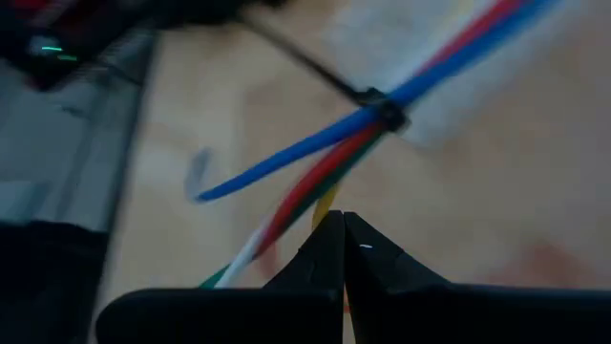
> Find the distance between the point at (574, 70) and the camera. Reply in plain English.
The depth is 12.4 cm.
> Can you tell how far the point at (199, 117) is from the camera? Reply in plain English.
I'd estimate 24.0 cm.
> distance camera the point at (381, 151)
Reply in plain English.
The camera is 15.3 cm from the point at (381, 151).
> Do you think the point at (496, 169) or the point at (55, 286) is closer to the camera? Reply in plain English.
the point at (496, 169)
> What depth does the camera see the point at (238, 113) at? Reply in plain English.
The point at (238, 113) sits about 21.7 cm away.
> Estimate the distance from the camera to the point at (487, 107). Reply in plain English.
13.5 cm.
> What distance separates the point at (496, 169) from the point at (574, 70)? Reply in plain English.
They're about 5.0 cm apart.
